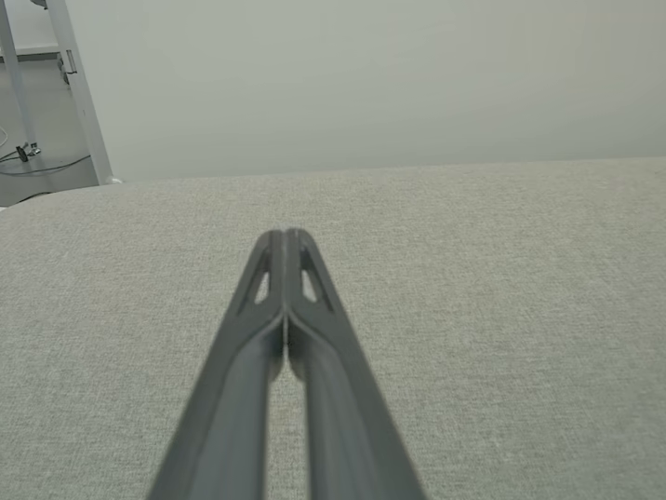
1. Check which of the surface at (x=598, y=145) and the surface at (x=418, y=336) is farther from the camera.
It's the surface at (x=598, y=145).
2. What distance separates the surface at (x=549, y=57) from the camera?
Approximately 64.4 cm.
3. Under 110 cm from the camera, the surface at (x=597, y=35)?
yes
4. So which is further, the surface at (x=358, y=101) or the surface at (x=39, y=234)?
The surface at (x=358, y=101) is the farther one.
